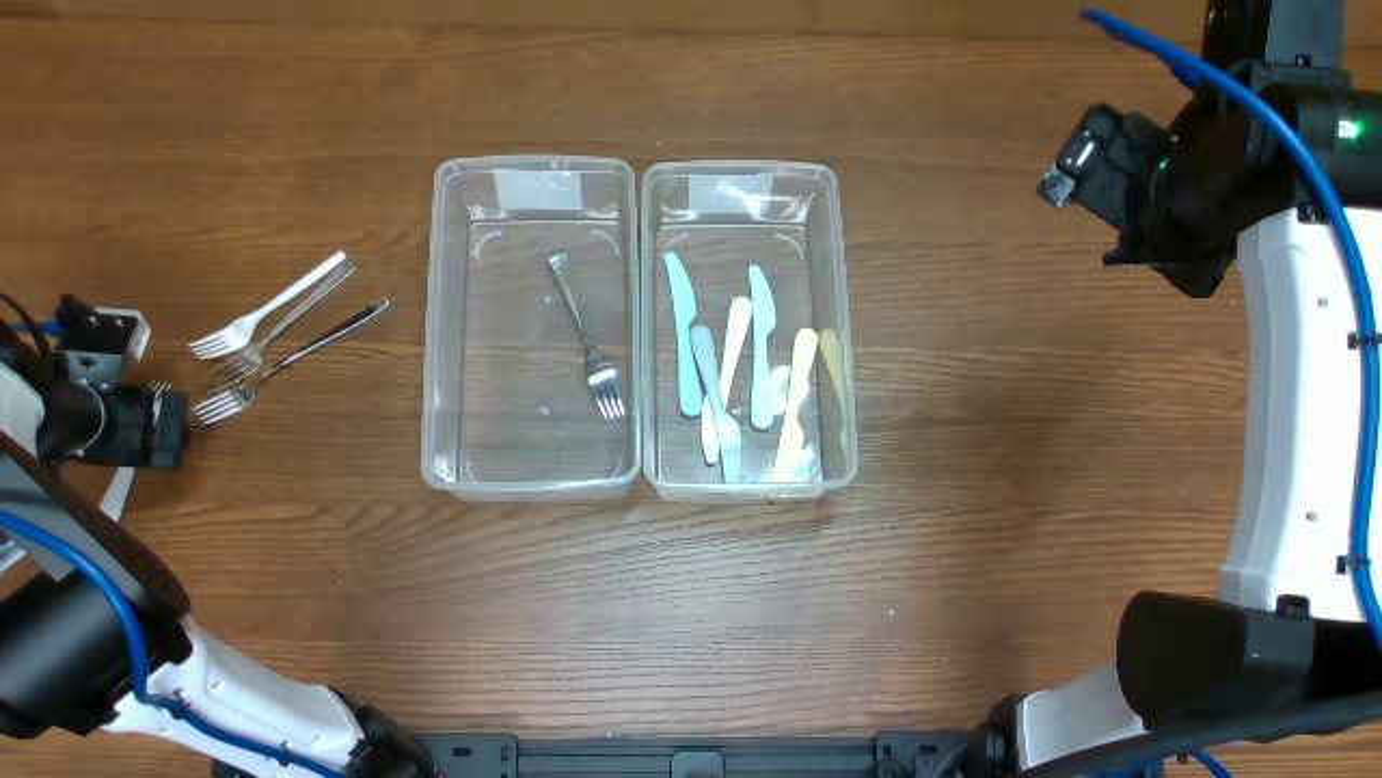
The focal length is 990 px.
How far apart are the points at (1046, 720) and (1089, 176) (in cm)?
35.9
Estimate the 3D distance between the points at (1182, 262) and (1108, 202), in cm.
6.1
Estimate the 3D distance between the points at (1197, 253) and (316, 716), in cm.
63.8
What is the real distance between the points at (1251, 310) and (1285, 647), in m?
0.158
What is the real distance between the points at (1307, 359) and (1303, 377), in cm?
0.8
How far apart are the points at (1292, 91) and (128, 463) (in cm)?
82.6
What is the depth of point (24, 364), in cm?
64.0
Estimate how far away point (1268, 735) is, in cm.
49.3
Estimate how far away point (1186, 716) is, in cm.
47.7
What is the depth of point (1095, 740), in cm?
59.0
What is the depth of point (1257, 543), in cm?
44.0
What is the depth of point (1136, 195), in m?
0.599
